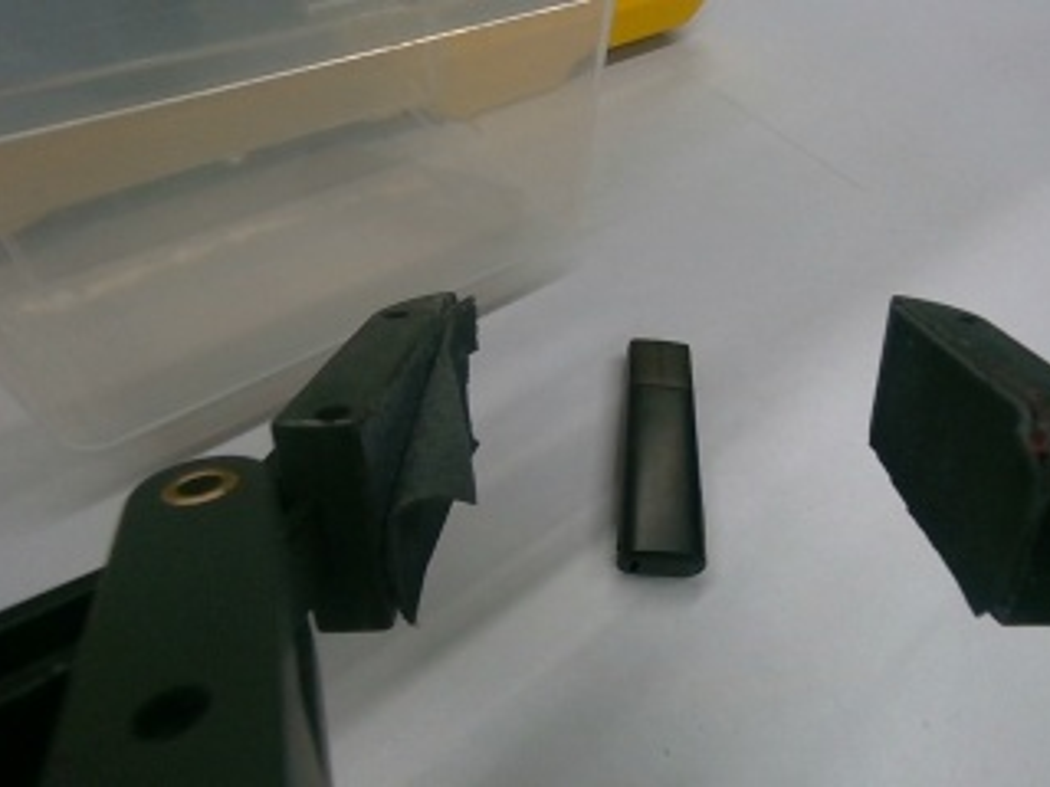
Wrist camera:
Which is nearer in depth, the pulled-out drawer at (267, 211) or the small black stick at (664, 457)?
the small black stick

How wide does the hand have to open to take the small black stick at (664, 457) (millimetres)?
roughly 17 mm

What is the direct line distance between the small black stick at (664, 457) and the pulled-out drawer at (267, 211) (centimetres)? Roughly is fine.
roughly 13 cm

